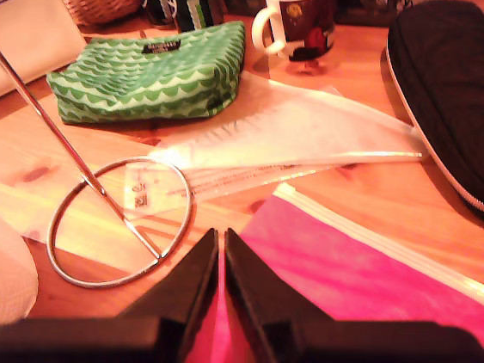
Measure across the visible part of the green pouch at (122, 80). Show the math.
Real size ≈ 20.8 cm
Edges: (52, 89), (240, 66)
Apparent size = √((240 − 52)² + (89 − 66)²) = 189 px
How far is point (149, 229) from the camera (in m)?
0.339
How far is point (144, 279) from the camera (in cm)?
30.8
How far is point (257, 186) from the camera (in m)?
0.342
